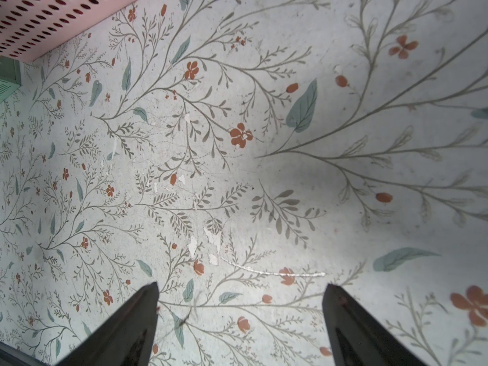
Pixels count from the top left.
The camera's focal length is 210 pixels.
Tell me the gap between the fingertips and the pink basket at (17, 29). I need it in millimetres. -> Around 428 millimetres, I'd say.
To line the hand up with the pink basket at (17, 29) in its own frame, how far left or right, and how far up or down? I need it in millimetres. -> It's 308 millimetres to the left and 135 millimetres up in the gripper's frame.
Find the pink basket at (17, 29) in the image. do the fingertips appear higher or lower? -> The fingertips are lower in the image.
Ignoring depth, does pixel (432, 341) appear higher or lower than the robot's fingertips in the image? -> Pixel (432, 341) is lower in the image.
